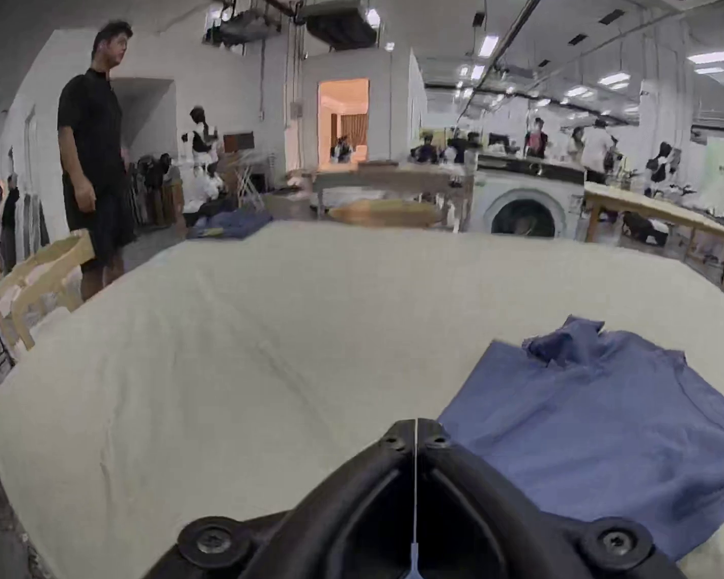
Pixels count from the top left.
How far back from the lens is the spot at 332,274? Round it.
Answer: 63 cm
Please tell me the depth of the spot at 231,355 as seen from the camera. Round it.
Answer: 39 cm
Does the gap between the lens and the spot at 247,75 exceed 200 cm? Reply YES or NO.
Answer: YES
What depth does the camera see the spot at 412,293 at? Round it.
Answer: 55 cm
